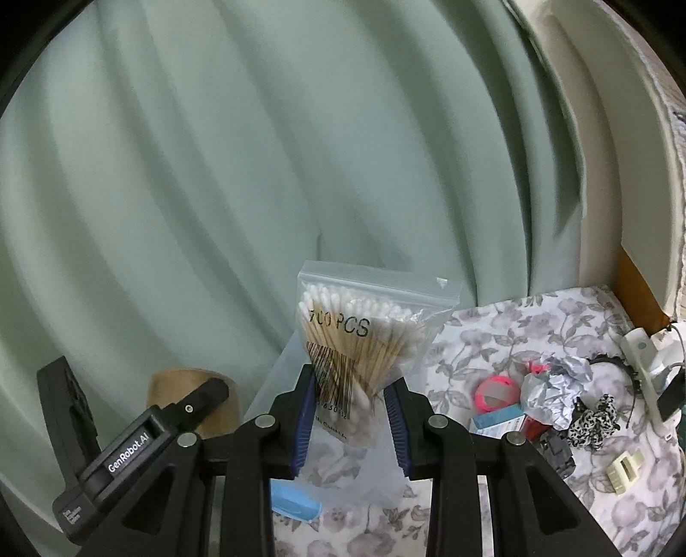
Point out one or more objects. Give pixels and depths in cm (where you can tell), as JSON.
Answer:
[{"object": "floral tabletop", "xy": [493, 338], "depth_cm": 42.6}, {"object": "clear zip bag", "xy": [360, 338]}]

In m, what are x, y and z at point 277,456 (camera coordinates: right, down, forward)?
(-0.021, 0.047, 0.067)

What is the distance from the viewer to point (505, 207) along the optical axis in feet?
1.087

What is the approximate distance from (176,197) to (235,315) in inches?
9.92

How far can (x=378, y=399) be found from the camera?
0.107m

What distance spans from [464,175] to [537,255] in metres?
0.201

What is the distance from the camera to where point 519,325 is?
0.417 metres

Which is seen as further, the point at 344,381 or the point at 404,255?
the point at 404,255

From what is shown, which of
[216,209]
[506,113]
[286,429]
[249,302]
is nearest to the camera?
[286,429]

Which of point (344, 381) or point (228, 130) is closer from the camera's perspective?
point (344, 381)

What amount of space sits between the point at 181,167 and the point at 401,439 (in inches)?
20.44

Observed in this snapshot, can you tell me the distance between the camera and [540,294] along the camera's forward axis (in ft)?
1.402

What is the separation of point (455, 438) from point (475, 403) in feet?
1.075

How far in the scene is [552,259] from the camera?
14.51 inches

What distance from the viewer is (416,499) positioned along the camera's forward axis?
0.893 ft

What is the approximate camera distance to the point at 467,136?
27.6 centimetres

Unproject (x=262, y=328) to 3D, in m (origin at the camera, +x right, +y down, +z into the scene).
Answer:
(-0.179, 0.058, 0.535)

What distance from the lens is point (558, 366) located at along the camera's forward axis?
231 millimetres
